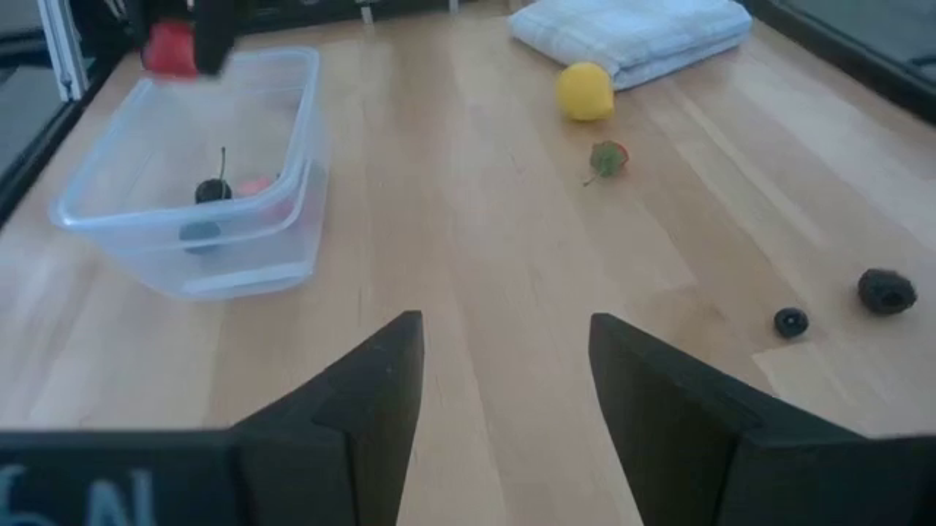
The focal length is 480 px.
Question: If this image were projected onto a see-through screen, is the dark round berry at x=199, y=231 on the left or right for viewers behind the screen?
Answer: right

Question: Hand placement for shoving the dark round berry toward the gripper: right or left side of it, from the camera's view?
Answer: left

